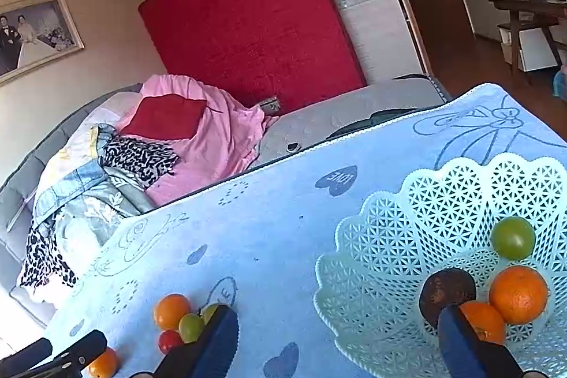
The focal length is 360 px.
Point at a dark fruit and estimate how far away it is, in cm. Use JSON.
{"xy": [449, 286], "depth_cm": 22.0}
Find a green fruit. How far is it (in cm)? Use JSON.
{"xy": [513, 234], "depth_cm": 23.7}
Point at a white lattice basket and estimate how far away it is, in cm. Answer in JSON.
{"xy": [436, 224], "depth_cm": 29.7}
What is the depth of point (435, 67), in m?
3.631
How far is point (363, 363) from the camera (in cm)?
17.2
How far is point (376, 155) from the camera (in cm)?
49.8
